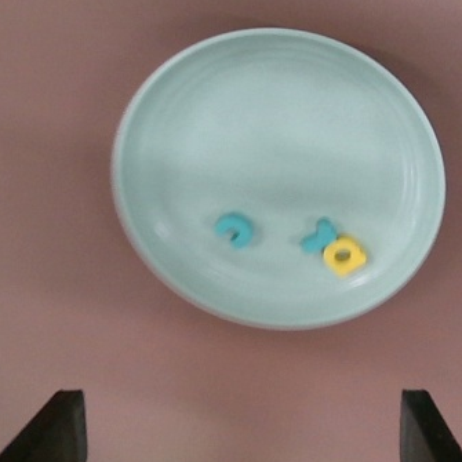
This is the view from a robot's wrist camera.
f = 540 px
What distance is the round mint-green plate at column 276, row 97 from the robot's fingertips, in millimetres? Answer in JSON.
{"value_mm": 196}

